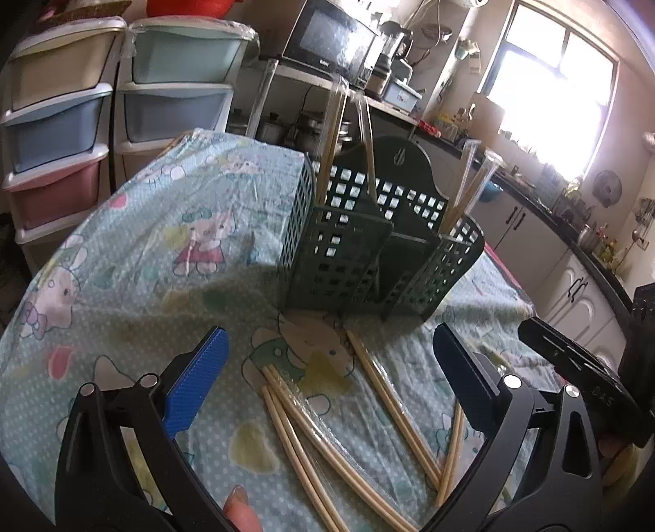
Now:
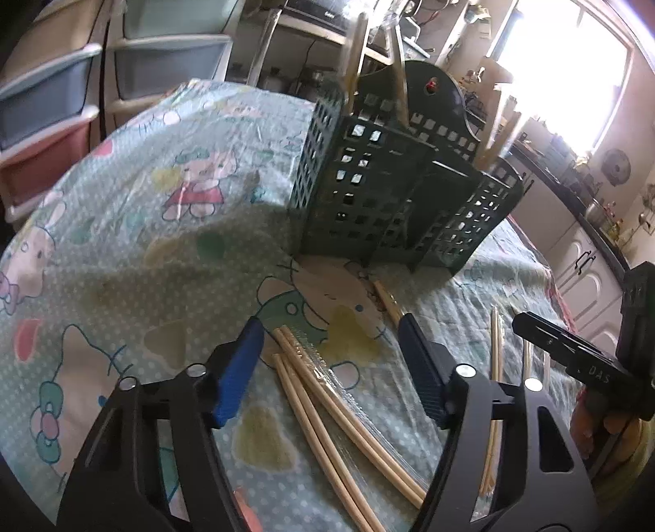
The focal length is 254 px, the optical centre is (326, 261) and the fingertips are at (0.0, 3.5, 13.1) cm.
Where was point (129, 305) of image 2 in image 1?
[150, 343]
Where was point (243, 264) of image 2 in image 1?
[240, 315]
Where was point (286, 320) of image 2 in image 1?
[273, 360]
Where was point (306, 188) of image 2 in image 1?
[290, 256]
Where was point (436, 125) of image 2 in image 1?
[405, 190]
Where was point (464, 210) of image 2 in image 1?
[426, 267]
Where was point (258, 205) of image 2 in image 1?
[253, 266]
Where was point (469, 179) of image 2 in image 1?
[427, 243]
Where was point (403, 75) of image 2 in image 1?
[372, 154]
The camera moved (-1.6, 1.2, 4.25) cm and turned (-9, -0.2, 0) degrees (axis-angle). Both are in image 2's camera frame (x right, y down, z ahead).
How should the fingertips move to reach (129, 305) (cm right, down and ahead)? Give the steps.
In image 1: (150, 343)
Lens distortion: noticeable, but triangulation still works here
With the camera's turn undone = (150, 343) rotated by (9, 0.2, 0) degrees = (158, 301)
Parallax in x = 158 - 129 = 29 px
Pixels from centre = 158 - 326 = -168 px
Depth = (focal length × move right - pixels from centre × move ahead) / parallax = (254 × (-1.6) - (-168) × 4.25) / 29 = (-406.4 - (-714)) / 29 = 307.6 / 29 = 10.6 cm
Right of the camera ≈ -10.8 cm
Down from the camera ≈ 2.4 cm
Offset = (right, down, depth) - fingertips = (-10.8, 2.4, 10.6) - (0.0, 3.5, 13.1) = (-10.8, -1.1, -2.5) cm
Between the fingers? no
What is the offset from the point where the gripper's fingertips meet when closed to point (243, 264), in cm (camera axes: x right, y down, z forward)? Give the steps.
In image 1: (240, 315)
Lens distortion: too large to triangulate
Estimated depth ≈ 15.7 cm
Right of the camera ≈ -5.4 cm
Down from the camera ≈ 0.2 cm
Offset = (right, down, depth) - fingertips = (-5.4, 0.2, 15.7) - (0.0, 3.5, 13.1) = (-5.4, -3.3, 2.6) cm
Between the fingers? no
